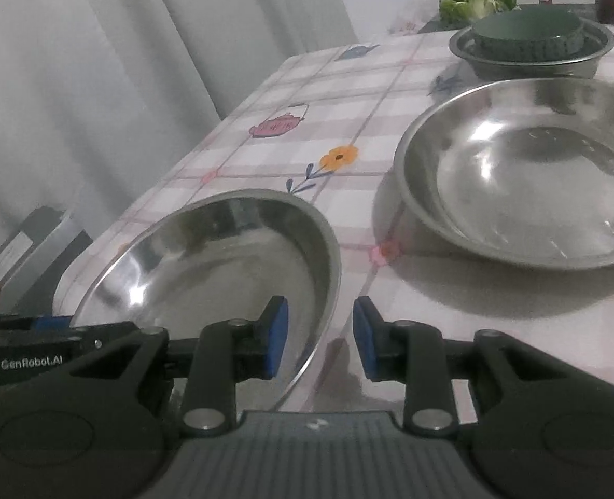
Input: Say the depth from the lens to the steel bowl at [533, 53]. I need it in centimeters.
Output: 24.8 centimetres
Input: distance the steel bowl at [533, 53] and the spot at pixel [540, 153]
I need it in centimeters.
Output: 9.5 centimetres
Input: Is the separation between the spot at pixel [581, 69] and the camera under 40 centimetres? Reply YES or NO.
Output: YES
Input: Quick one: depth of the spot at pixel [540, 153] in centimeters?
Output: 23.2 centimetres
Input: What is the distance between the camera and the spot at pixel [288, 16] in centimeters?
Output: 158.7 centimetres
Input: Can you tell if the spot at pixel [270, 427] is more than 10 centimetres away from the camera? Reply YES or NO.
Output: NO
